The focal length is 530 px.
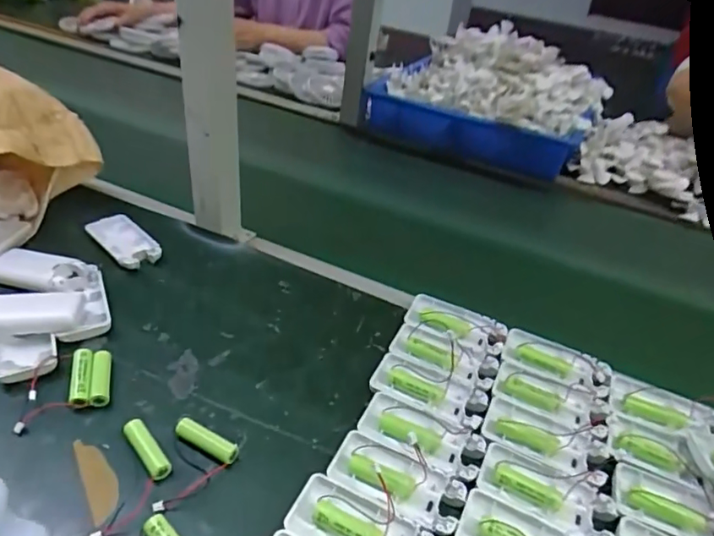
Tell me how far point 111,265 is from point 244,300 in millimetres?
147

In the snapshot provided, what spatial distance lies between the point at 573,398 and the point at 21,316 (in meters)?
0.481

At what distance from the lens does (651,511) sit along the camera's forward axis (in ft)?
1.238

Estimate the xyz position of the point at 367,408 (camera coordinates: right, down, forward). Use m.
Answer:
(0.009, 0.113, 0.425)

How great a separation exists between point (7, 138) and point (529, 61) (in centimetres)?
91.5

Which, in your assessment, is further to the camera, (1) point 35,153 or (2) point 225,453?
(1) point 35,153

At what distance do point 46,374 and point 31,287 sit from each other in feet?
0.344

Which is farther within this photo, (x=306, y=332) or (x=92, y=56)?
(x=92, y=56)

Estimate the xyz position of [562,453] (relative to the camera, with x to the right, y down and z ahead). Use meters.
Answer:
(0.163, 0.147, 0.419)

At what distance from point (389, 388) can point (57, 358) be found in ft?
0.905

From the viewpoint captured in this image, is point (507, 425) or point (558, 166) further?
point (558, 166)

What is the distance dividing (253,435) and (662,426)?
1.104 ft

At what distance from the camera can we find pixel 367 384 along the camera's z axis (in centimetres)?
44.7

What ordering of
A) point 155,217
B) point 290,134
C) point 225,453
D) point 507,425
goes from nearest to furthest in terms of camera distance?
point 225,453 < point 507,425 < point 155,217 < point 290,134

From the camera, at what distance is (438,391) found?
442 millimetres

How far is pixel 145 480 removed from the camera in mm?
366

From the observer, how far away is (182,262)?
568mm

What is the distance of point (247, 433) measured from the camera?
16.19 inches

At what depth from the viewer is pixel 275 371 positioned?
46.1 cm

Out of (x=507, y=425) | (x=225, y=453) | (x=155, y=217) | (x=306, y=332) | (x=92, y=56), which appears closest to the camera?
(x=225, y=453)

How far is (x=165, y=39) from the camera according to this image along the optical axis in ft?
3.604

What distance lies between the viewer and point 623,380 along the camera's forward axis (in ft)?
1.570

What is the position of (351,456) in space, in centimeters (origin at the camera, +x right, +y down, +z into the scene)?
(-0.4, 13.8, 38.8)
